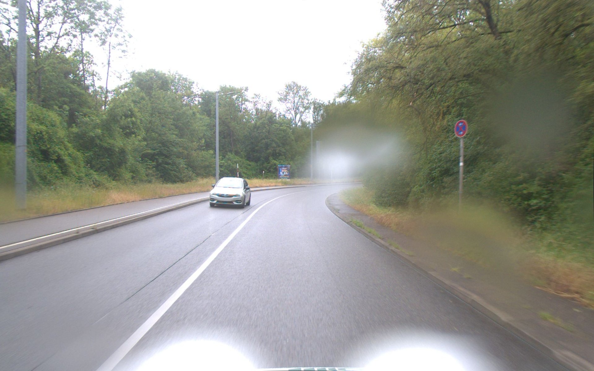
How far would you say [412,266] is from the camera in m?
9.55

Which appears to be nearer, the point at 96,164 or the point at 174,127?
the point at 96,164

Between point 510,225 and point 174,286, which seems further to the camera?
point 510,225

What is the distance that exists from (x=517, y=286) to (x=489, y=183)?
6500 millimetres

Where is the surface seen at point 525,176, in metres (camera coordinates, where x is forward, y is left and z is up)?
(12.64, -5.67, 0.15)

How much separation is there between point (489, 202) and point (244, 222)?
27.5ft

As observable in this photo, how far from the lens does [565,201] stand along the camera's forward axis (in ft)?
38.6

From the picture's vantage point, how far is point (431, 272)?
8662 mm

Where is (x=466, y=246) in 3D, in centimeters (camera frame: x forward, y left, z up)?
(1060, -350, -130)

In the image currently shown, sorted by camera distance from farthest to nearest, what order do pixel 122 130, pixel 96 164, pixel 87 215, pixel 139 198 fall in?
pixel 122 130 → pixel 96 164 → pixel 139 198 → pixel 87 215

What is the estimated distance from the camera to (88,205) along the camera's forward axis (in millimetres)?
20494

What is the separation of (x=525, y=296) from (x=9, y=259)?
8.42 metres

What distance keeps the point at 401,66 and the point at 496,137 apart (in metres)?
5.66

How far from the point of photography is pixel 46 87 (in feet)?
99.9

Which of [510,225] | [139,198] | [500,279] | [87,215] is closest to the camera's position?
[500,279]

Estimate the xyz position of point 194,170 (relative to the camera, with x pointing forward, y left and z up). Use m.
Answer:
(50.74, 10.94, 1.12)

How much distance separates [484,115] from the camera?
728 inches

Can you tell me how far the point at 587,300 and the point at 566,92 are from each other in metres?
2.80

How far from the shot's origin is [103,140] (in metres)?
29.2

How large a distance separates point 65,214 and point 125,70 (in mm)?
23025

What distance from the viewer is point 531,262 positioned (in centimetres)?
772

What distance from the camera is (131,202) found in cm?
2490
